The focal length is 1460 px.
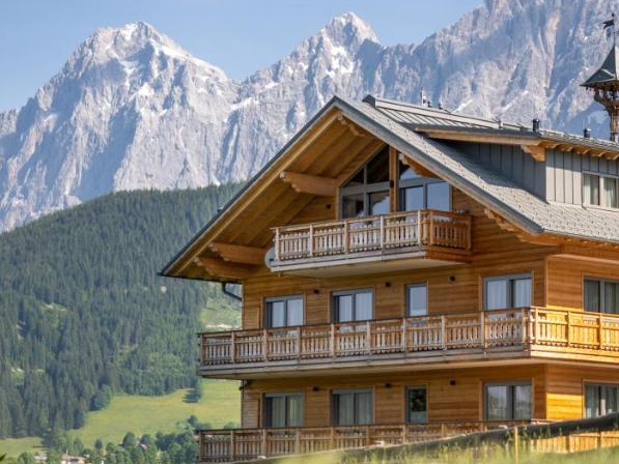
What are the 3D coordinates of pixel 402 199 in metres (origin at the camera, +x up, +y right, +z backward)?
(0.92, 2.62, -40.98)

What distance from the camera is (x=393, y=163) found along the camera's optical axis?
40.6 metres

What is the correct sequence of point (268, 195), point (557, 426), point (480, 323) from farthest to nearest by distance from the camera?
1. point (268, 195)
2. point (480, 323)
3. point (557, 426)

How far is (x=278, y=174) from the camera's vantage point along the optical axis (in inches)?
1636

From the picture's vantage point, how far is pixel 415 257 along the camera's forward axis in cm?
3780

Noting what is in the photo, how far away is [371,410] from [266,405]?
4600 mm

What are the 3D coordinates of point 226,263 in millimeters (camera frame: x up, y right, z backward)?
(-979, -2561, -45034)

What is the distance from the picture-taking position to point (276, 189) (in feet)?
140

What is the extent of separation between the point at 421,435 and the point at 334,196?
8.55 metres

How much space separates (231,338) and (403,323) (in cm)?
650

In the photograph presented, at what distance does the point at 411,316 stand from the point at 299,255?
387 centimetres

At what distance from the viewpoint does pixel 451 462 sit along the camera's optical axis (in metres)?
13.6

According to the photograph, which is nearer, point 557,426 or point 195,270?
point 557,426

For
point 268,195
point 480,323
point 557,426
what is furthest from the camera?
point 268,195

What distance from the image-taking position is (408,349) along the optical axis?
37691 mm

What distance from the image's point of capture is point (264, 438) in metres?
40.9

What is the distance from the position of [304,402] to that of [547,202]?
10195mm

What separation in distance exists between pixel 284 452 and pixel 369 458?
2577 cm

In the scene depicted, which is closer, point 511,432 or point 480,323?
point 511,432

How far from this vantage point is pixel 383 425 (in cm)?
3866

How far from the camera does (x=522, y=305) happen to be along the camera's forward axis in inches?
1479

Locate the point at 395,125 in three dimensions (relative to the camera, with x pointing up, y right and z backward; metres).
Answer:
(2.88, 2.34, -39.70)

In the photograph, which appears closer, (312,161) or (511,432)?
(511,432)
